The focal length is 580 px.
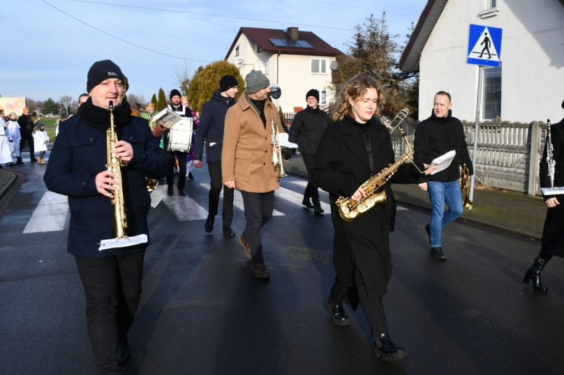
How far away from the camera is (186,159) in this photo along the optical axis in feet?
38.0

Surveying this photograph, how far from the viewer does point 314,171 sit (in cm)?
418

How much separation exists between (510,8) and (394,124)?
12357 millimetres

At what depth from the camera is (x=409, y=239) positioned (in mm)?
7827

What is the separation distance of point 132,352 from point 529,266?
14.4 feet

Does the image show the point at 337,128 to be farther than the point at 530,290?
No

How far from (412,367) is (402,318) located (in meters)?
0.96

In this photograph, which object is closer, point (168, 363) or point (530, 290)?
point (168, 363)

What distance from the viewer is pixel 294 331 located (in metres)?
4.57

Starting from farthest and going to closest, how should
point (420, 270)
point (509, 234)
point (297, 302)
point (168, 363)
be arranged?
1. point (509, 234)
2. point (420, 270)
3. point (297, 302)
4. point (168, 363)

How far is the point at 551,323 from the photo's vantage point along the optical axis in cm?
464

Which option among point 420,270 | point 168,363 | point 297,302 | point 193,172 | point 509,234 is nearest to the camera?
point 168,363

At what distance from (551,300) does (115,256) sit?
390 centimetres

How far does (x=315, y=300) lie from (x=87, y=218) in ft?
8.19

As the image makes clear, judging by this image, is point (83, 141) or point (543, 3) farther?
point (543, 3)

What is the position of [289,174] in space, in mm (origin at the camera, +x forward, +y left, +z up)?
(16176, -209, 365)

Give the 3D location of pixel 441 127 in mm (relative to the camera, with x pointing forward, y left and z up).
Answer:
(6691, -1878, 711)

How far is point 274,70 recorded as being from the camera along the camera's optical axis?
1881 inches

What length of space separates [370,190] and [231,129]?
8.12 feet

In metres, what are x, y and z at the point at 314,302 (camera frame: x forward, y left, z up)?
(5.28, -0.30, -1.05)

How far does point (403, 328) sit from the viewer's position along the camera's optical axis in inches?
181

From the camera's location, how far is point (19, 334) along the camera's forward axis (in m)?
4.65

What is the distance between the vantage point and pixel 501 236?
8009mm
